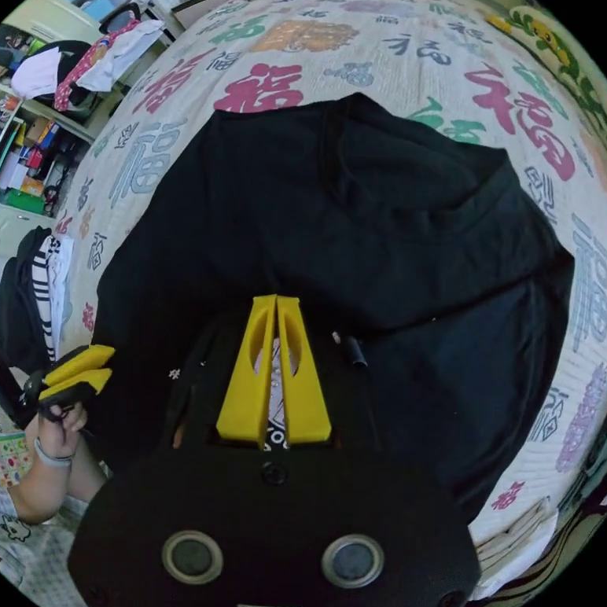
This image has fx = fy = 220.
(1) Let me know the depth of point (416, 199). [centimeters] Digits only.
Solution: 14.7
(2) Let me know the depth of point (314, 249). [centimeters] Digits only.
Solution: 16.1
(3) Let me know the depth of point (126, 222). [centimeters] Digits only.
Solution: 21.3
